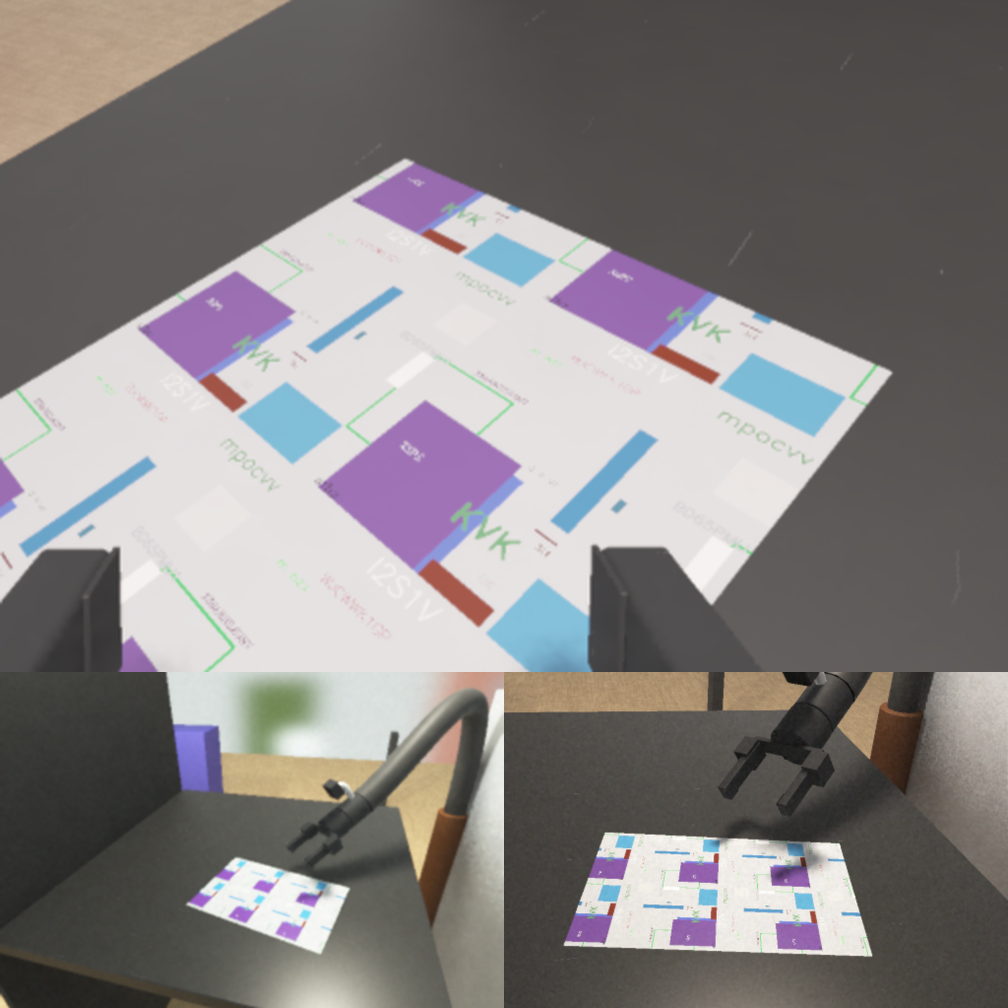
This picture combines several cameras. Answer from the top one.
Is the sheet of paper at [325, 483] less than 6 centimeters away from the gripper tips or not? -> no
